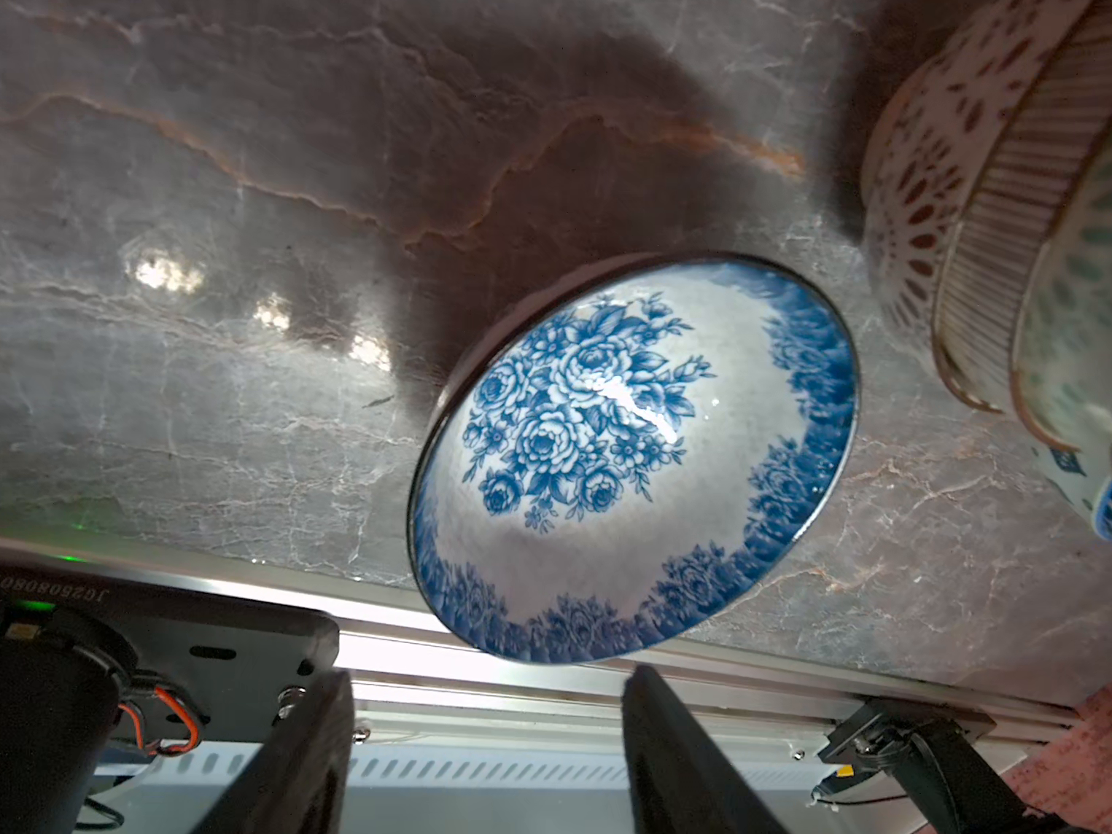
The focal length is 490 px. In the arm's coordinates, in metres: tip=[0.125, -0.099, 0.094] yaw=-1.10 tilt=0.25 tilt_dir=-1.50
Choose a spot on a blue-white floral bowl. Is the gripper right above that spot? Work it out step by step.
Blue-white floral bowl: pixel (632, 458)
Going straight down, the gripper lands at: (448, 525)
Error right in the image ≈ 0.069 m
Error up in the image ≈ -0.010 m (measured parallel to the ground, though from here the point appears above the landing spot)
Image right, in the arm's axes = (cos(yaw), sin(yaw)) = (cos(-1.10), sin(-1.10)) = (0.454, -0.891)
Image up, in the arm's axes = (-sin(yaw), cos(yaw)) = (0.891, 0.454)
Move = error right × image right + error up × image up = 0.069 × (0.454, -0.891) + (-0.010) × (0.891, 0.454) = (0.022, -0.066) m
Goal = tip + move = (0.125, -0.099) + (0.022, -0.066) = (0.147, -0.165) m
Distance to move = √(0.022² + (-0.066)²) = 0.070 m
Lined up (within 0.02 m)? 0.070 ≥ 0.02, so no
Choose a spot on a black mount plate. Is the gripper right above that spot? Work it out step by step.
Black mount plate: pixel (246, 638)
Going straight down, the gripper lands at: (448, 525)
Error right in the image ≈ -0.073 m
Error up in the image ≈ -0.071 m
Image right, in the arm's axes = (cos(yaw), sin(yaw)) = (cos(-1.10), sin(-1.10)) = (0.454, -0.891)
Image up, in the arm's axes = (-sin(yaw), cos(yaw)) = (0.891, 0.454)
Move = error right × image right + error up × image up = -0.073 × (0.454, -0.891) + (-0.071) × (0.891, 0.454) = (-0.096, 0.033) m
Goal = tip + move = (0.125, -0.099) + (-0.096, 0.033) = (0.029, -0.066) m
Distance to move = √((-0.096)² + 0.033²) = 0.102 m
Lined up (within 0.02 m)? 0.102 ≥ 0.02, so no
